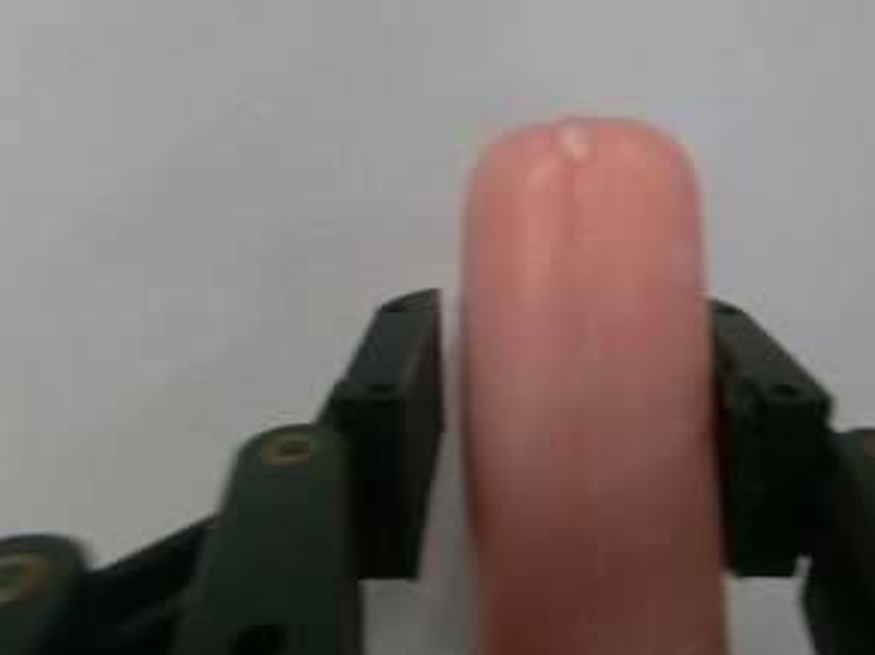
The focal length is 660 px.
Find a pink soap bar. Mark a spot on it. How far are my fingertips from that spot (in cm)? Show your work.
Where the fingertips would meet: pixel (543, 332), depth ~ 10.8 cm
Pink soap bar: pixel (590, 461), depth ~ 7.8 cm
Forward = object depth - fingertip depth = 7.8 - 10.8 = -3.0 cm
Right of the fingertips ~ 0.4 cm
Down from the fingertips ~ 1.7 cm
Distance = sqrt(forward**2 + right**2 + down**2) = sqrt((-3.0)**2 + 0.4**2 + 1.7**2) = 3.5 cm
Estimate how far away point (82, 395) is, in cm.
11.9
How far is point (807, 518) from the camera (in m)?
0.080
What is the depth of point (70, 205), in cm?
12.3
